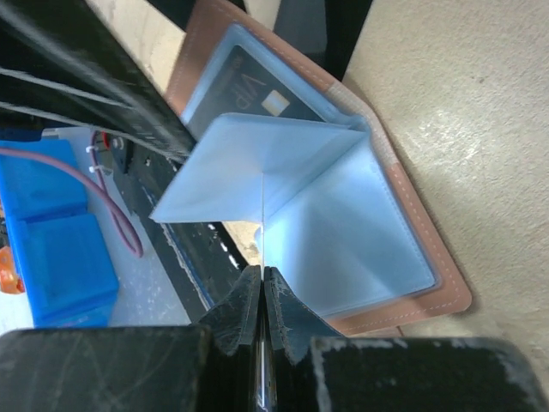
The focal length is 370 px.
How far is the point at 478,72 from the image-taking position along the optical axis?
4.65 inches

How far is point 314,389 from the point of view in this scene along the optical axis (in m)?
0.032

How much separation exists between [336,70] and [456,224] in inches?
3.17

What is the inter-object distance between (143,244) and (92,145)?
0.590ft

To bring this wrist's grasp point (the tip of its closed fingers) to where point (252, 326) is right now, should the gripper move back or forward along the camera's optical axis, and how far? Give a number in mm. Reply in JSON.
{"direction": "back", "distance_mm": 65}

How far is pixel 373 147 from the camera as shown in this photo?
5.82 inches

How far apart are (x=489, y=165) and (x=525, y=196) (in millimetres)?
14

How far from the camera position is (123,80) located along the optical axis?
10.7 cm

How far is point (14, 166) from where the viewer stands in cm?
54.6

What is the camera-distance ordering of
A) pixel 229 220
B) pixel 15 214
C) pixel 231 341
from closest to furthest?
pixel 231 341 < pixel 229 220 < pixel 15 214

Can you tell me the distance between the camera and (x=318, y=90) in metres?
0.144

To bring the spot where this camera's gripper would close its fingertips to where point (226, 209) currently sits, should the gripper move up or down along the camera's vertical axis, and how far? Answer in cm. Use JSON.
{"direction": "up", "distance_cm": 2.6}

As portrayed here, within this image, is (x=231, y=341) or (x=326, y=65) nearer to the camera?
(x=231, y=341)

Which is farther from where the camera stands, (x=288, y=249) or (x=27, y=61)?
(x=288, y=249)

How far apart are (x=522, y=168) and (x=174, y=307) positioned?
327 millimetres

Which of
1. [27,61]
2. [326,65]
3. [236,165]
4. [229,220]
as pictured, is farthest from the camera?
[229,220]

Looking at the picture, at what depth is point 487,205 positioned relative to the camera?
124 mm

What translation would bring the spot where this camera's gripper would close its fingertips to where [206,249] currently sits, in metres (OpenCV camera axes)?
(-0.049, 0.006, 0.144)

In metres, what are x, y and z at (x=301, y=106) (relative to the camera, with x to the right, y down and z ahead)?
(0.011, -0.039, 0.147)

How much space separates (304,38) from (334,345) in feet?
0.544

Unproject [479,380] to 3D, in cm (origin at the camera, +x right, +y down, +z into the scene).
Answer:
(1.7, 1.5, 3.1)

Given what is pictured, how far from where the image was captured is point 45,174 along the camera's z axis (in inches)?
22.32

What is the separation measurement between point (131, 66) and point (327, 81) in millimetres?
71

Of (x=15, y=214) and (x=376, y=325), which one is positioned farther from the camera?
(x=15, y=214)

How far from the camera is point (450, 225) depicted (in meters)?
0.135

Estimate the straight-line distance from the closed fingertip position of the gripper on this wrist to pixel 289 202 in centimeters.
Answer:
4.9

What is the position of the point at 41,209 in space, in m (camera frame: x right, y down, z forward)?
(-0.341, 0.004, 0.536)
